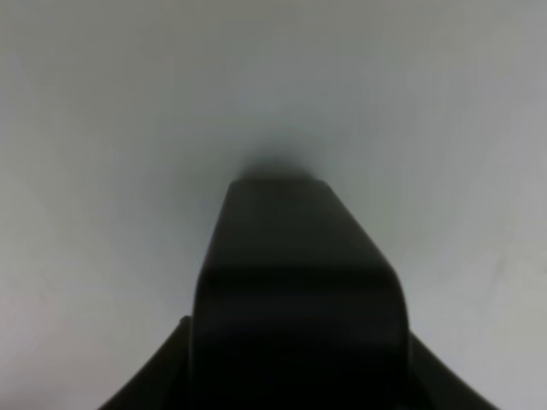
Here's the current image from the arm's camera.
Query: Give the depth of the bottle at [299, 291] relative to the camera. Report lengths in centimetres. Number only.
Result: 8.2
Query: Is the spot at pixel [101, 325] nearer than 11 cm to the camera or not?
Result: no
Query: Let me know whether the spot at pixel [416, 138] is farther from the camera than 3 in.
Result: yes
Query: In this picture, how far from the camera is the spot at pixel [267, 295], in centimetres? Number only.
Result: 8.1
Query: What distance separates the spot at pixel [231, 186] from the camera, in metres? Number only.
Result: 0.159
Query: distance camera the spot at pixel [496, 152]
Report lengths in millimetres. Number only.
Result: 168
